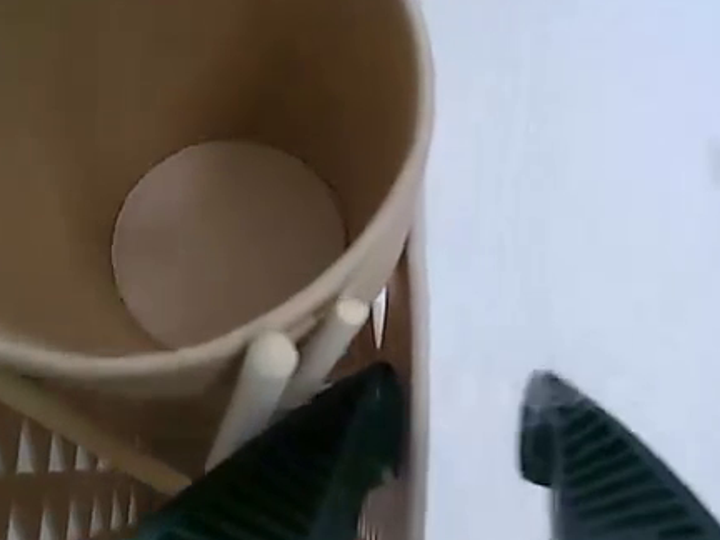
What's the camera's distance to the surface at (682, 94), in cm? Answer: 30.1cm.
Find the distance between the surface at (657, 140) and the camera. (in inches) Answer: 11.8in.
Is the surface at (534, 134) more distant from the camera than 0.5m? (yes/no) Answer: No.
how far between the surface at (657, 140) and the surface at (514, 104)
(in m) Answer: 0.060m.
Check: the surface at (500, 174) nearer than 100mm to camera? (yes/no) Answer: No.
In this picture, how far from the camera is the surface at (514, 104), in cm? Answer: 29.8cm.
